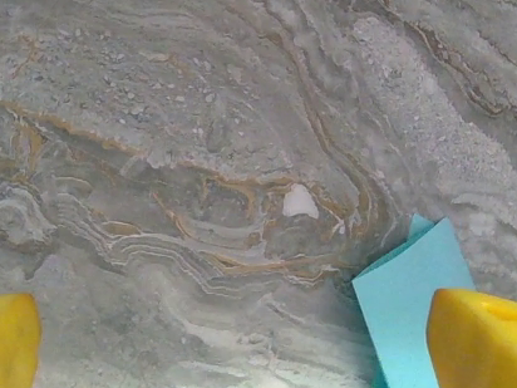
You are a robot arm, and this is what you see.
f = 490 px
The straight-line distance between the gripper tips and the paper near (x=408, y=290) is 20.5 cm.
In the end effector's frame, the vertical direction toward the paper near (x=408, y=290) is down.
